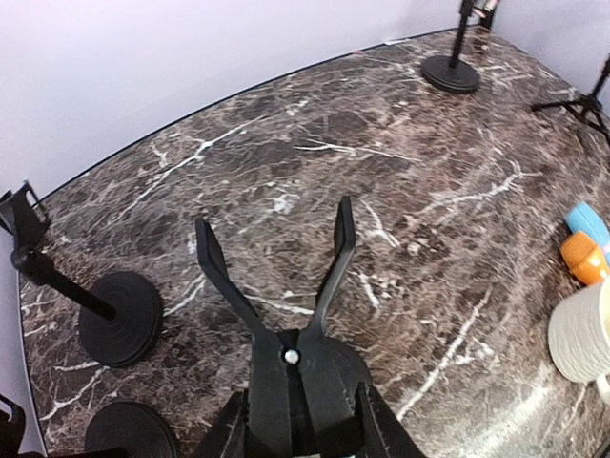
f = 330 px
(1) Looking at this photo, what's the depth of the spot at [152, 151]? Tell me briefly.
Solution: Roughly 0.46 m from the viewpoint.
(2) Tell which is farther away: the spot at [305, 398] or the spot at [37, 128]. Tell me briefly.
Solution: My answer is the spot at [37, 128].
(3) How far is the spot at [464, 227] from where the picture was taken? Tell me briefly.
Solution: It's about 0.35 m away.
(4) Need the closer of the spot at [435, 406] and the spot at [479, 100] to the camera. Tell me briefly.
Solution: The spot at [435, 406] is the nearer one.
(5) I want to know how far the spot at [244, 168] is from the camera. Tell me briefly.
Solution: That's 0.42 m.
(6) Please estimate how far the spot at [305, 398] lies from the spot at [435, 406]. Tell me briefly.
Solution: About 0.25 m.
